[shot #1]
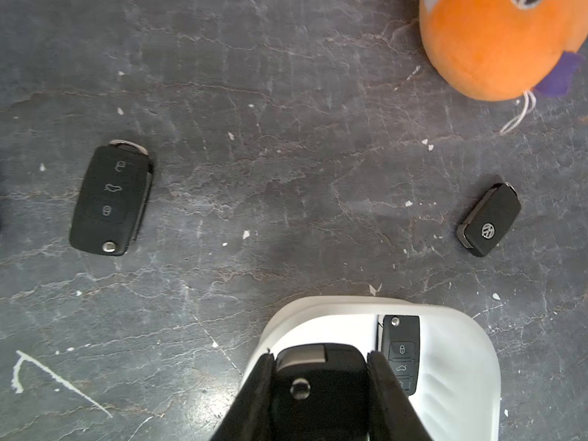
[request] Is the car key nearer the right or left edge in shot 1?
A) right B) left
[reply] B
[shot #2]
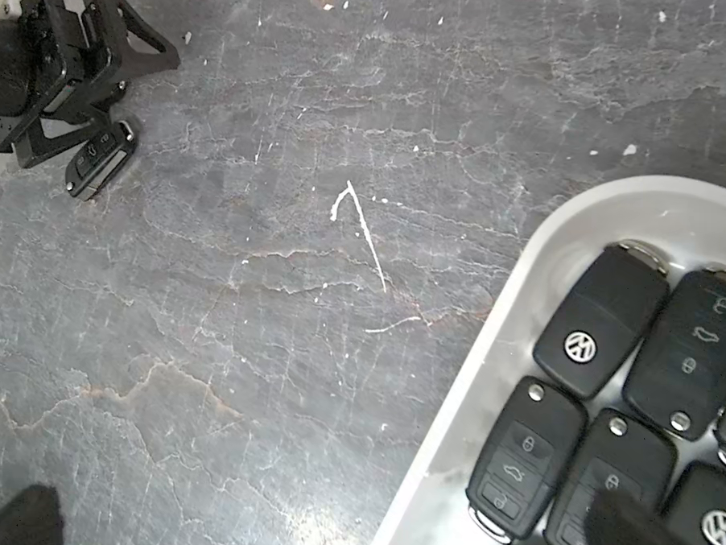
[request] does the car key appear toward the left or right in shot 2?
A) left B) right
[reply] B
